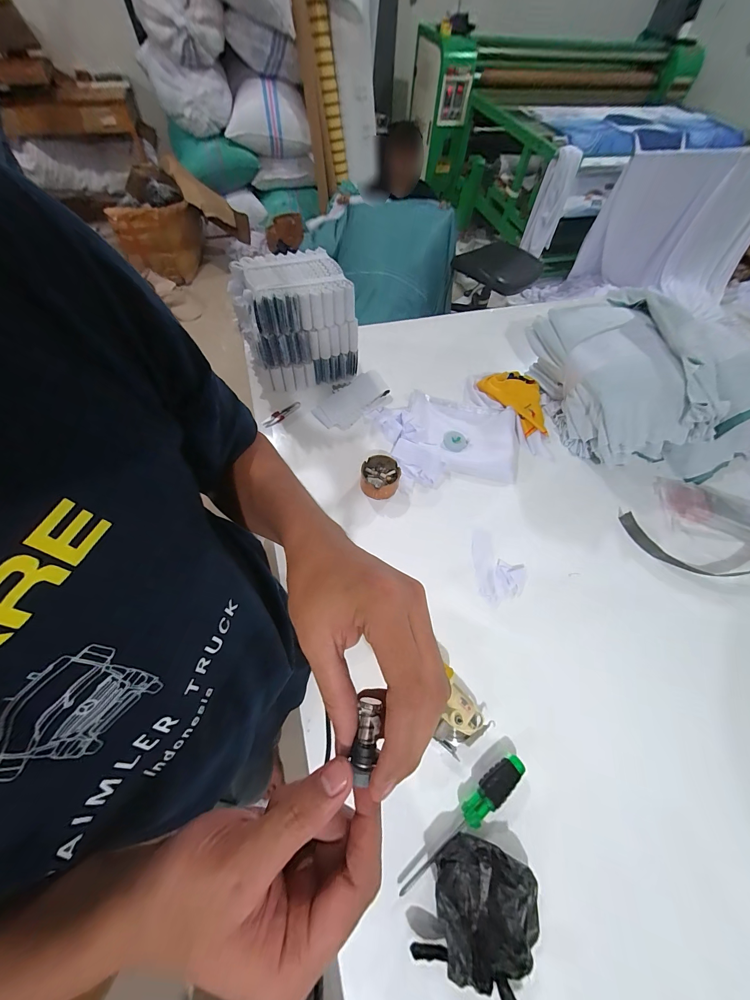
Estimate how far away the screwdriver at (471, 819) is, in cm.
45.5
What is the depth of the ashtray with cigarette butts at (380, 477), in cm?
71.1
